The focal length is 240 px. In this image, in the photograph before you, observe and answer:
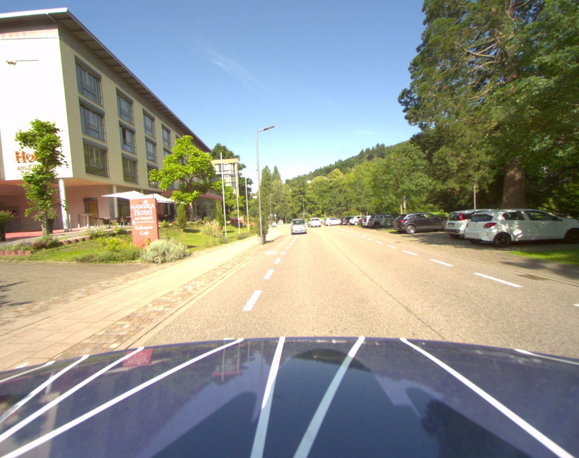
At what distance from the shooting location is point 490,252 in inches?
367

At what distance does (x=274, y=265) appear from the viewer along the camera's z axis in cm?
851

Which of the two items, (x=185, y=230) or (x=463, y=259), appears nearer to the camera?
(x=463, y=259)

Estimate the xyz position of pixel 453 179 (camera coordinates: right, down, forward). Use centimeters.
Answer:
(1702, -522, 2489)

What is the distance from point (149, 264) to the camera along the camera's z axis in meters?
8.53

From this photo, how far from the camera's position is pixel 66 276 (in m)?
7.14

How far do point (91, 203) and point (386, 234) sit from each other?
81.8ft

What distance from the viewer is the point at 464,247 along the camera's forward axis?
35.3ft

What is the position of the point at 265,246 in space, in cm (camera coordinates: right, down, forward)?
(-150, 109, 1467)

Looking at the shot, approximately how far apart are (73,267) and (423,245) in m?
15.2

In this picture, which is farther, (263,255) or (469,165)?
(469,165)

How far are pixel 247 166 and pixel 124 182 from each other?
53.6 meters

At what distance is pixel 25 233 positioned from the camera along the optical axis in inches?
672

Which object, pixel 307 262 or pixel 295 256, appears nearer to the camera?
pixel 307 262

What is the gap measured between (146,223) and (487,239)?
1413cm

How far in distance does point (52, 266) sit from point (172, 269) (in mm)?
4310

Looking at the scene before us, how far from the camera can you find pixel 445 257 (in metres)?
9.25

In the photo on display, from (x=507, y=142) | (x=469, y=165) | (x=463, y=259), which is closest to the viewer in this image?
(x=507, y=142)

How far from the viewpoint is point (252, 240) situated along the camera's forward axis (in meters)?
19.9

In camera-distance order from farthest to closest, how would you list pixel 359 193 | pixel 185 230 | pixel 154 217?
pixel 359 193 → pixel 185 230 → pixel 154 217

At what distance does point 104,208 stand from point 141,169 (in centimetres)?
575

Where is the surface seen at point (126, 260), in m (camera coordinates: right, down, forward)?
(-6.09, 1.17, 8.60)

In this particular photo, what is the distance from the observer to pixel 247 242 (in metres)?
17.4
